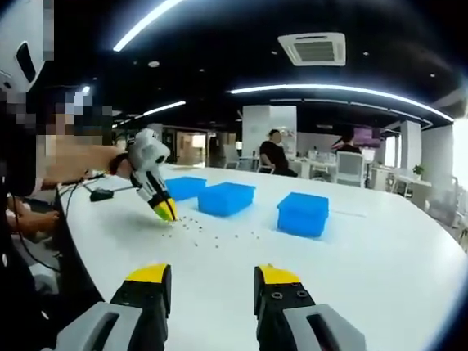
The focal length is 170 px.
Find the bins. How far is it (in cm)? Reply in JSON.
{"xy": [226, 199], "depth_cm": 43.5}
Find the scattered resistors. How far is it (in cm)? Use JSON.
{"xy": [216, 237], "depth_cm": 33.7}
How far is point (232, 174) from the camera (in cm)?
112.8
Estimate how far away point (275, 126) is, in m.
3.957
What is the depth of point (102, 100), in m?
3.617
